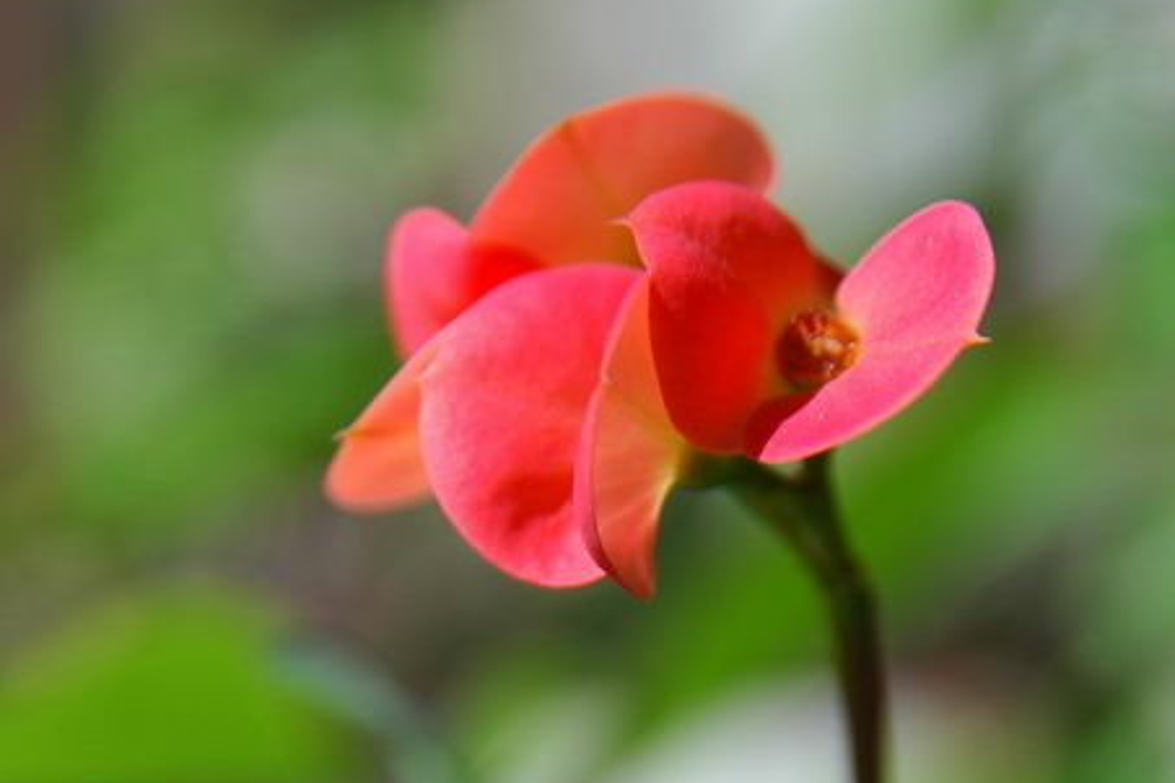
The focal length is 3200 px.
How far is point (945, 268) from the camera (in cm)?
11.6
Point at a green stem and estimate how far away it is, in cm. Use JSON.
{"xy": [865, 737], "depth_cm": 13.1}
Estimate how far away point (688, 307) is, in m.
0.12
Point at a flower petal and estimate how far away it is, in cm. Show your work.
Position in the image: (520, 416)
Opposite edges: (504, 571), (540, 270)
Span in the image = sqrt((540 - 504)^2 + (571 - 270)^2) = 303 px
True span ≈ 1.1 cm
Distance from the camera = focal length * true span / span in the image = 3200 * 1.1 / 303 = 11.6 cm
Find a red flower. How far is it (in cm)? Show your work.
Position in the image: (639, 348)
Opposite edges: (348, 431), (981, 234)
Span in the image = sqrt((981 - 348)^2 + (431 - 234)^2) = 663 px
True span ≈ 2.5 cm
Distance from the camera = focal length * true span / span in the image = 3200 * 2.5 / 663 = 12.1 cm
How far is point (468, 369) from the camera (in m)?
0.12
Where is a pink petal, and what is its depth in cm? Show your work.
Position in the image: (629, 452)
Opposite edges: (629, 592), (641, 278)
Span in the image = sqrt((641 - 629)^2 + (592 - 278)^2) = 314 px
True span ≈ 1.2 cm
Distance from the camera = focal length * true span / span in the image = 3200 * 1.2 / 314 = 12.2 cm
